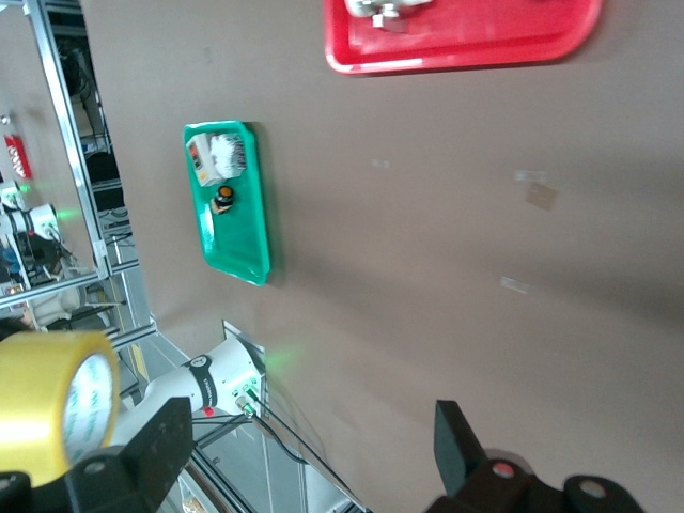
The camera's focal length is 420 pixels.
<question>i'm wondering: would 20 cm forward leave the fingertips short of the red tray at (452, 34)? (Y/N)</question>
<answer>Y</answer>
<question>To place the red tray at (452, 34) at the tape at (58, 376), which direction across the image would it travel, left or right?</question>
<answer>Left</answer>
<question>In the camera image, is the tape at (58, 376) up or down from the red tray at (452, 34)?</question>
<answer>Down</answer>
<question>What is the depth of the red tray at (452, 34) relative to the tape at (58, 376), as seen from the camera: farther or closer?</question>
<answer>Farther</answer>
